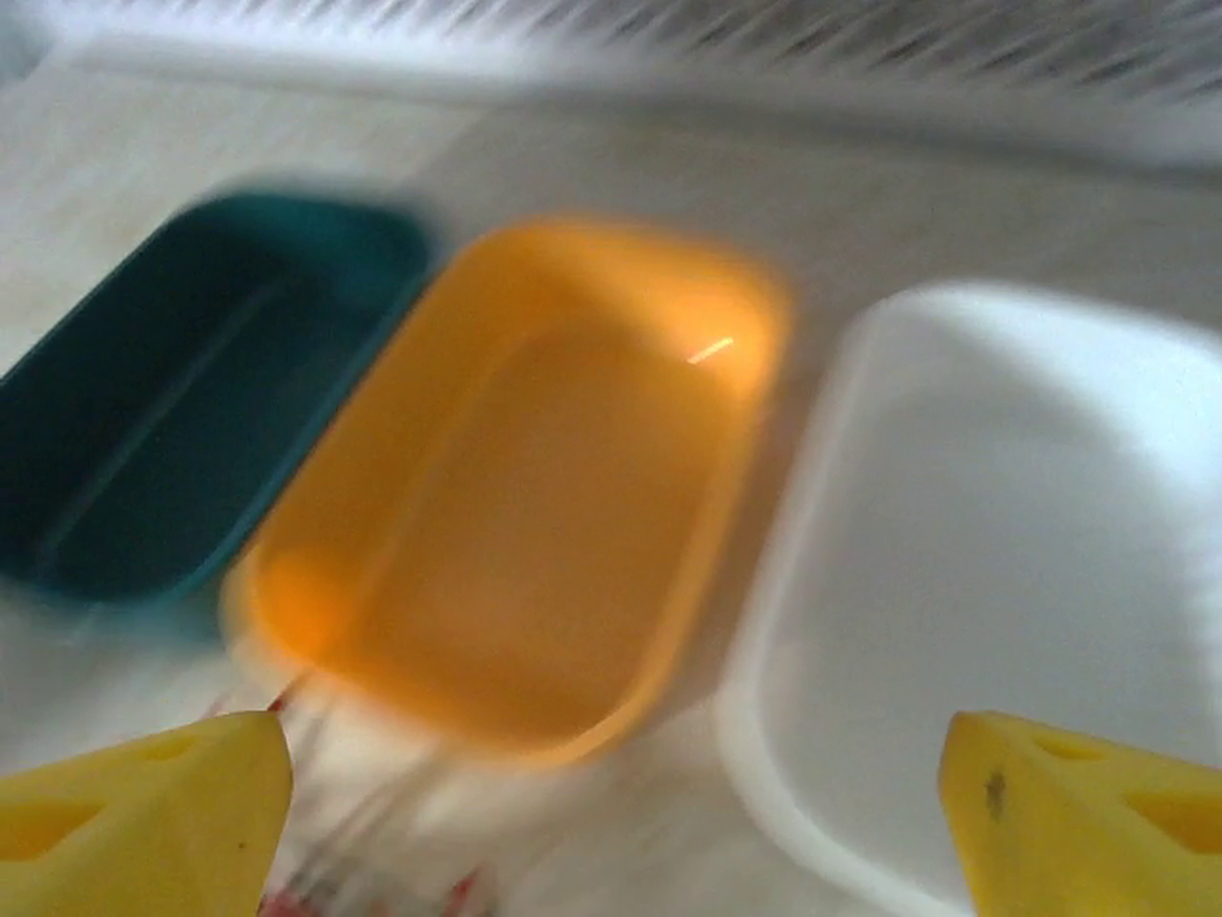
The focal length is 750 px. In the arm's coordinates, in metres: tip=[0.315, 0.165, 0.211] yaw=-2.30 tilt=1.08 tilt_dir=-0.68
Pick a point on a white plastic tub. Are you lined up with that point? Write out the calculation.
White plastic tub: pixel (999, 530)
Spot straight below the gripper: (667, 909)
Gap right in the picture ≈ 0.149 m
Gap up in the picture ≈ 0.139 m
Picture right, in the arm's axes = (cos(yaw), sin(yaw)) = (cos(-2.30), sin(-2.30)) = (-0.666, -0.746)
Picture up, in the arm's axes = (-sin(yaw), cos(yaw)) = (0.746, -0.666)
Move = gap right × picture right + gap up × picture up = 0.149 × (-0.666, -0.746) + 0.139 × (0.746, -0.666) = (0.004, -0.204) m
New position = tip + move = (0.315, 0.165) + (0.004, -0.204) = (0.319, -0.039) m
Length of the move = √(0.004² + (-0.204)²) = 0.204 m
Lined up (within 0.02 m)? 0.204 ≥ 0.02, so no
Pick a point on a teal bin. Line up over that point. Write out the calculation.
Teal bin: pixel (159, 419)
Spot straight below the gripper: (667, 909)
Gap right in the picture ≈ -0.259 m
Gap up in the picture ≈ 0.227 m
Picture right, in the arm's axes = (cos(yaw), sin(yaw)) = (cos(-2.30), sin(-2.30)) = (-0.666, -0.746)
Picture up, in the arm's axes = (-sin(yaw), cos(yaw)) = (0.746, -0.666)
Move = gap right × picture right + gap up × picture up = -0.259 × (-0.666, -0.746) + 0.227 × (0.746, -0.666) = (0.342, 0.042) m
New position = tip + move = (0.315, 0.165) + (0.342, 0.042) = (0.657, 0.207) m
Length of the move = √(0.342² + 0.042²) = 0.345 m
Already lined up (within 0.02 m)? 0.345 ≥ 0.02, so no
